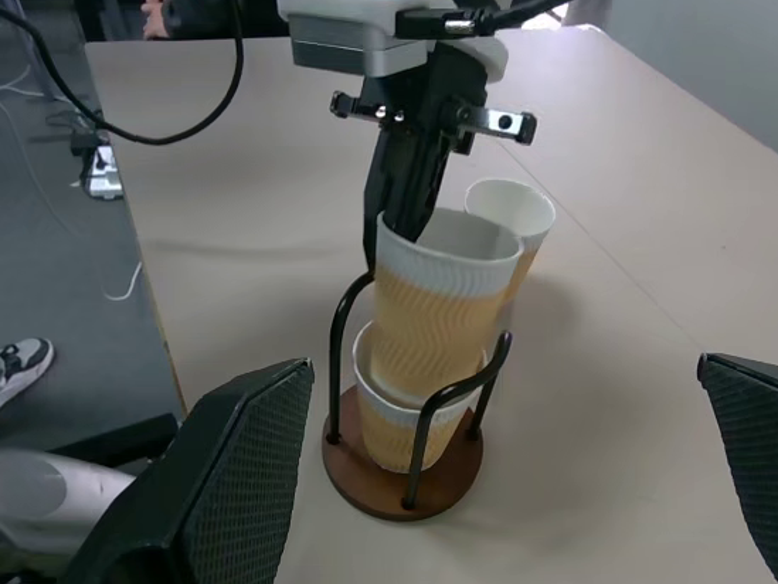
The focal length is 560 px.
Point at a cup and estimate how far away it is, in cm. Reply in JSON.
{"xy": [440, 284], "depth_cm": 23.8}
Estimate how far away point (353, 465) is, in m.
0.344
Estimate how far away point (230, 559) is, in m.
0.067
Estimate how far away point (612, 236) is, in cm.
56.8
